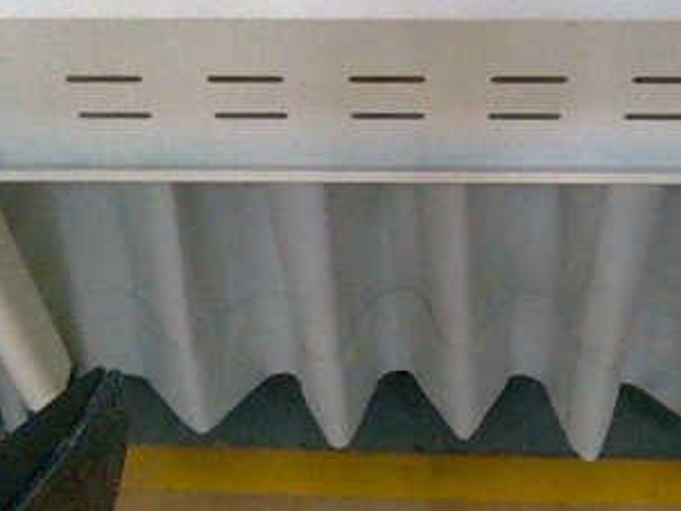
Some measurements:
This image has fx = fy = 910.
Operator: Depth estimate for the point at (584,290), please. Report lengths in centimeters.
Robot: 71.9 cm
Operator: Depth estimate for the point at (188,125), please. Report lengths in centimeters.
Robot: 53.5 cm
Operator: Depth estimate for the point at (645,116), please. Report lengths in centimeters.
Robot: 52.9 cm
